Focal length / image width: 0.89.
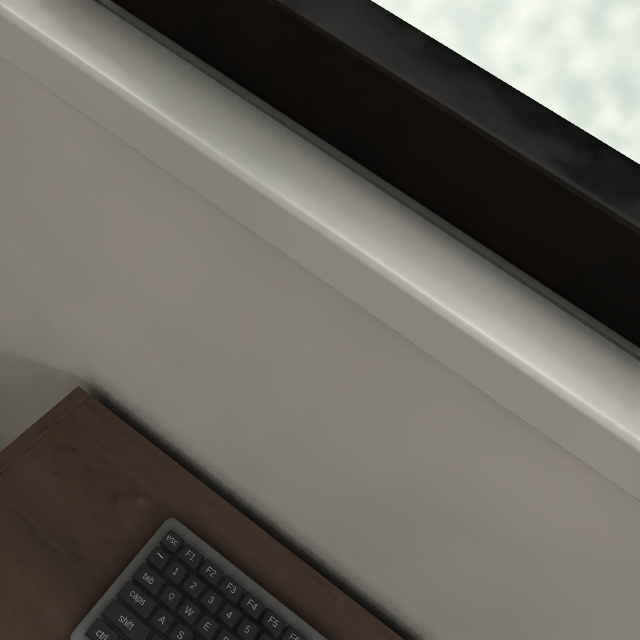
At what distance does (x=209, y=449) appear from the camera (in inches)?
23.60

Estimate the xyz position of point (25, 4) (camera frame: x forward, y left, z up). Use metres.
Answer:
(0.288, 0.148, 0.159)

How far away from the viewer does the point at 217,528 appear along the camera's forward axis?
0.605 m

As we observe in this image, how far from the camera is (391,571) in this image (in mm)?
545

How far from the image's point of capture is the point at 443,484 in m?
0.412

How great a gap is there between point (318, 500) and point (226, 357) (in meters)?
0.172

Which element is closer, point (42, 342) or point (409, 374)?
point (409, 374)

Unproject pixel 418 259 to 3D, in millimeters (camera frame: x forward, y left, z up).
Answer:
(261, -45, 28)

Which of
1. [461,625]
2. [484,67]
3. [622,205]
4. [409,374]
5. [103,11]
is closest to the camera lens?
[622,205]

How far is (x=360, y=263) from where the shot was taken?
0.254 m

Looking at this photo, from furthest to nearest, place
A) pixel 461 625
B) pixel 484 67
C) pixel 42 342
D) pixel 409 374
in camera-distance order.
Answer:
pixel 42 342
pixel 461 625
pixel 409 374
pixel 484 67

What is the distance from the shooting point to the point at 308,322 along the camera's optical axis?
382 millimetres

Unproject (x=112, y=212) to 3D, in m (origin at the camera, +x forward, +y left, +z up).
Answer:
(0.426, 0.155, 0.080)

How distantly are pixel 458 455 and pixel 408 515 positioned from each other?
10.9 centimetres

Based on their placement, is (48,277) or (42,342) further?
(42,342)

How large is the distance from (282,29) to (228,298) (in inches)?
7.76

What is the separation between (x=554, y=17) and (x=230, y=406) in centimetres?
38.5

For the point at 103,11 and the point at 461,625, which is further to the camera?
the point at 461,625

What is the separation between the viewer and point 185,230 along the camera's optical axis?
392 millimetres

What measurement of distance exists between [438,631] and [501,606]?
126 millimetres

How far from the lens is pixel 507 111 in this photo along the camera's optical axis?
0.261 metres

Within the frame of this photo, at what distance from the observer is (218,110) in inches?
11.13

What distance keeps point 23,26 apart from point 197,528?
483 mm
